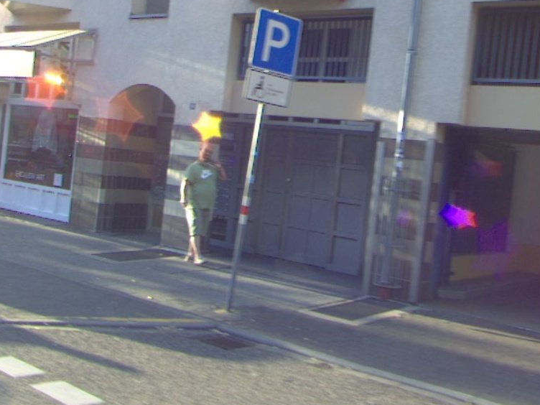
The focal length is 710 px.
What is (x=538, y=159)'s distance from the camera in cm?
1288

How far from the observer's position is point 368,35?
11.3m

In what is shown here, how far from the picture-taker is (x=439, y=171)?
9165 millimetres

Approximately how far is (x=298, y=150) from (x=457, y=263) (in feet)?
10.8

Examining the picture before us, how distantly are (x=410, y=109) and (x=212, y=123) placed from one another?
12.0 feet

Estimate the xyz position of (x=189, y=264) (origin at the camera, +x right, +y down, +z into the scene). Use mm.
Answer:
(-1180, 885, 10651)

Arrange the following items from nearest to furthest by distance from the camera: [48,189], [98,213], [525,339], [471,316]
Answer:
[525,339]
[471,316]
[98,213]
[48,189]

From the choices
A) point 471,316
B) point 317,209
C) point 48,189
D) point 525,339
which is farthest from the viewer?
point 48,189

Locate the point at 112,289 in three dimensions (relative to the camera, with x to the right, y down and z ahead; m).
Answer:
(-1.86, 0.98, 8.52)

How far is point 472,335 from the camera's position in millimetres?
7747

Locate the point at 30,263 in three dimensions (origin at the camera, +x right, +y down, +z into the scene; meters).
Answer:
(-3.18, 0.78, 9.61)

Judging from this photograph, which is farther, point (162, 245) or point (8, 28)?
point (8, 28)

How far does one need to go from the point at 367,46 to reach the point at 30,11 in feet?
23.8

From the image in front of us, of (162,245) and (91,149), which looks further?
(91,149)

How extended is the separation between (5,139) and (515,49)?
35.2 ft

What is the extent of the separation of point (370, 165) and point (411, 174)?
204 cm

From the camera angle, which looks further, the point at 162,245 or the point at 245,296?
the point at 162,245

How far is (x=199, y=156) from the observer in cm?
1130

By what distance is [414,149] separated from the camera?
30.1ft

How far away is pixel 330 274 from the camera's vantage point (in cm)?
1113

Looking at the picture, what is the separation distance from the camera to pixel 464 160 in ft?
33.8

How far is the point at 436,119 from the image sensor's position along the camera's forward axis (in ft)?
29.6

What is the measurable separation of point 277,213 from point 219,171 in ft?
6.05
